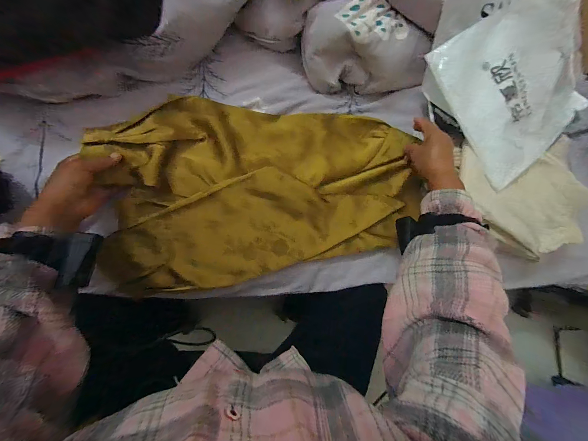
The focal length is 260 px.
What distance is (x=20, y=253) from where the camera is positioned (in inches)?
11.54

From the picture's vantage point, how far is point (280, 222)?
0.49 m

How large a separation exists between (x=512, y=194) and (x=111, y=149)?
29.25 inches

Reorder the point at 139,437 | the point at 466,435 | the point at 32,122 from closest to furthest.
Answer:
the point at 466,435, the point at 139,437, the point at 32,122

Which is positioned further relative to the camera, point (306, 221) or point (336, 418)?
point (306, 221)

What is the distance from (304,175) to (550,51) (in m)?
0.59

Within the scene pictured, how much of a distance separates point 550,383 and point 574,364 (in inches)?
5.23

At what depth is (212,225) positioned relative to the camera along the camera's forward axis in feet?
1.54

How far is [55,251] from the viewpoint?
1.059 ft

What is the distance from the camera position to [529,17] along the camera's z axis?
50.5 cm

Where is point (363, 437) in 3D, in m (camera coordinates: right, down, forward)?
(0.061, 0.191, 0.227)

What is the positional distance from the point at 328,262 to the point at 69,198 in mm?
434

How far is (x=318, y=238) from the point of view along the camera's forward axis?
1.645 ft

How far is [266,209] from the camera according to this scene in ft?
1.56

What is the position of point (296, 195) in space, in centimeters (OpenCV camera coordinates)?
(0.5, -4.5, 45.7)

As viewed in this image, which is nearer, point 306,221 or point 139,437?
point 139,437

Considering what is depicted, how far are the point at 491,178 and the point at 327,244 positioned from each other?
349 mm

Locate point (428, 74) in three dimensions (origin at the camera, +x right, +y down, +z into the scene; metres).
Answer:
(0.259, -0.283, 0.497)

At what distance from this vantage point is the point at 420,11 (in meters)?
0.45

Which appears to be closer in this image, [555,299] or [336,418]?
[336,418]

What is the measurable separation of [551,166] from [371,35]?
459 millimetres

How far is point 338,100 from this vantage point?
1.718 feet

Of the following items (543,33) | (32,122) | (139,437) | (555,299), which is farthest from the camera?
(555,299)
